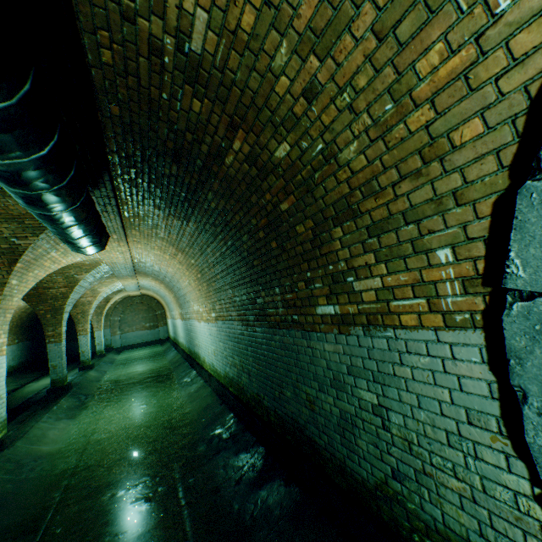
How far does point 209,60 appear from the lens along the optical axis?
1998 mm

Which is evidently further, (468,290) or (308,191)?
(308,191)

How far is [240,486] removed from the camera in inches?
146

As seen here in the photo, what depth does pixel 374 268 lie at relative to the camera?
78.8 inches

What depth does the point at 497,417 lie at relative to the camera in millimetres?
1414

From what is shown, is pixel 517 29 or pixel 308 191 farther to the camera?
pixel 308 191

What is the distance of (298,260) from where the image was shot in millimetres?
2902

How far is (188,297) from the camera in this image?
1028 cm

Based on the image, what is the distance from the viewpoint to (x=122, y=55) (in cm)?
216

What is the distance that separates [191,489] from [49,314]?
31.0 feet

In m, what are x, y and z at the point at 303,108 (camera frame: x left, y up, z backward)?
(-0.23, 1.14, -1.90)

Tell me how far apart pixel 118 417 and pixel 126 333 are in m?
18.6

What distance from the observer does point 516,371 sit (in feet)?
3.55

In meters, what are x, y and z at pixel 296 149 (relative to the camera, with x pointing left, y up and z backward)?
(-0.21, 0.98, -2.18)

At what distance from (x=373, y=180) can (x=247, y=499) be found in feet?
13.1

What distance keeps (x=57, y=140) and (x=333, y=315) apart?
260cm

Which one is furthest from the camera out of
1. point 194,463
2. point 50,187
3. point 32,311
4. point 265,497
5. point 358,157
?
point 32,311

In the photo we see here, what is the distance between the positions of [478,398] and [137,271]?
12.9m

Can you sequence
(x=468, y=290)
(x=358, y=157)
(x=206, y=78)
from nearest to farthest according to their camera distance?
1. (x=468, y=290)
2. (x=358, y=157)
3. (x=206, y=78)

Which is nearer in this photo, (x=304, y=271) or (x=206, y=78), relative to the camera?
(x=206, y=78)

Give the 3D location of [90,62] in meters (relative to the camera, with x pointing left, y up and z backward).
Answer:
(1.49, 1.72, -2.23)

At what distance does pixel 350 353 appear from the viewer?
7.89 feet

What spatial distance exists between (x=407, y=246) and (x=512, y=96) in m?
0.84
